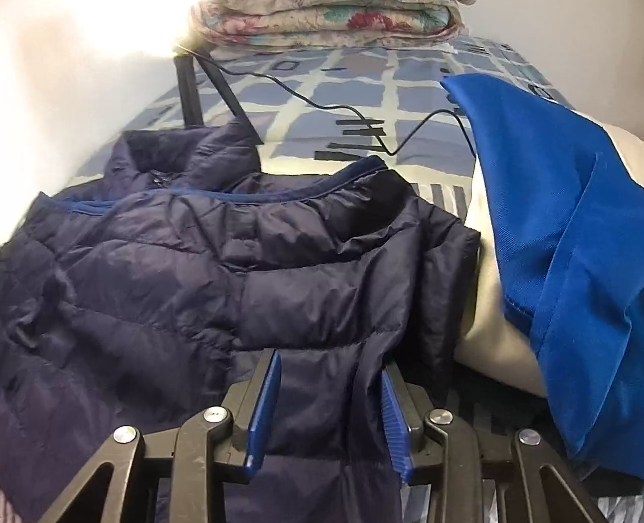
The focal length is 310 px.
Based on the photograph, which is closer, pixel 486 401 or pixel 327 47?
pixel 486 401

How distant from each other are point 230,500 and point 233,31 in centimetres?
98.9

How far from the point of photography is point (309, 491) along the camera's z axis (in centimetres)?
11.7

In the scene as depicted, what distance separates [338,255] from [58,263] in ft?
0.726

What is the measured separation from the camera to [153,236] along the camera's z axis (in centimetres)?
18.4

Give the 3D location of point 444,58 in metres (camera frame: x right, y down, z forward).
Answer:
(0.299, -0.506, 0.602)

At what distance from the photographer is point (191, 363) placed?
0.515ft

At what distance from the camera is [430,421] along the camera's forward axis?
0.070 meters

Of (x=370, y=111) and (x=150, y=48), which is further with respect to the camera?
(x=150, y=48)

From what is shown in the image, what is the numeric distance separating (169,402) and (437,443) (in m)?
0.148

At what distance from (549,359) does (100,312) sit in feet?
0.823

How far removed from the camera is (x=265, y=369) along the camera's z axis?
94mm

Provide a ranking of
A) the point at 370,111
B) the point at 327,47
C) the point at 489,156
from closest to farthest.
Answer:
the point at 489,156
the point at 370,111
the point at 327,47

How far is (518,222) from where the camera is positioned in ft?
0.369

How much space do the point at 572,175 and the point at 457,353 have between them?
11.2 cm

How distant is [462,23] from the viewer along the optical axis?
585 millimetres

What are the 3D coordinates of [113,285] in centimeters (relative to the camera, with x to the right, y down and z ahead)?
(-13.8, 1.4, 17.1)

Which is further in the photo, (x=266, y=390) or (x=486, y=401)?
(x=486, y=401)

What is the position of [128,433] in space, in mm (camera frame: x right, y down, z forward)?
(-50, 44, 59)

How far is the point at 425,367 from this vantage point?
12.4 centimetres

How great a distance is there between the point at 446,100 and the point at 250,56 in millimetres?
634

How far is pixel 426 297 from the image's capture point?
13.1 cm

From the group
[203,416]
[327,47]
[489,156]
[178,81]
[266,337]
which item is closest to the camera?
[203,416]
